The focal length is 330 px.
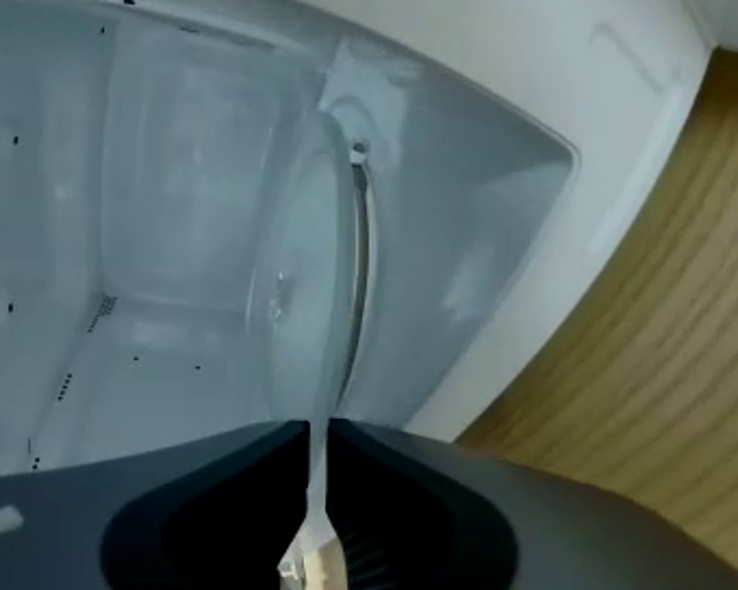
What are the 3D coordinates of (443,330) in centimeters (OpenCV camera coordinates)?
(2.0, 1.0, 8.7)

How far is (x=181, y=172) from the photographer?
25.1 cm

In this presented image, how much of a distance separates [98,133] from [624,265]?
33.7 cm

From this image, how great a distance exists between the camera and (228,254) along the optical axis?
1.049 ft

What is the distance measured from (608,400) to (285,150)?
10.61 inches

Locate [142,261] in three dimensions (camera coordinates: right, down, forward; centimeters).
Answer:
(-23.5, -3.2, 29.2)

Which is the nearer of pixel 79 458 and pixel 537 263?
pixel 537 263

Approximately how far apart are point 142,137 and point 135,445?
26.6cm

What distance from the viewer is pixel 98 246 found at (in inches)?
10.17

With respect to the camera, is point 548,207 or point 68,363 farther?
point 68,363

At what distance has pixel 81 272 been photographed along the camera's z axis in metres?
0.244

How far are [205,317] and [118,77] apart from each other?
263mm

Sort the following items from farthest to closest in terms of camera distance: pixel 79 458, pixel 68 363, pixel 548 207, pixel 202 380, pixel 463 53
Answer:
pixel 202 380, pixel 68 363, pixel 79 458, pixel 548 207, pixel 463 53

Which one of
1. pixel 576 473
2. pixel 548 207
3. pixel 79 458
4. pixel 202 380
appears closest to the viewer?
pixel 548 207

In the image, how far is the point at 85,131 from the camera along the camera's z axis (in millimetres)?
181

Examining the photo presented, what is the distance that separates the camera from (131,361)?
0.924 ft

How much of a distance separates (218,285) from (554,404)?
0.334 meters

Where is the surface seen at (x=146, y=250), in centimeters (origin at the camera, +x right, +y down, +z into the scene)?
(-22.6, -4.3, 28.7)

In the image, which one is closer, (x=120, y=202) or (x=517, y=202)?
(x=517, y=202)

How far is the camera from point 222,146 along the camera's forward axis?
0.249m

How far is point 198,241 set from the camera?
0.983ft

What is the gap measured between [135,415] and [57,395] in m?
0.072

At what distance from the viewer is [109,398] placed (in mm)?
241
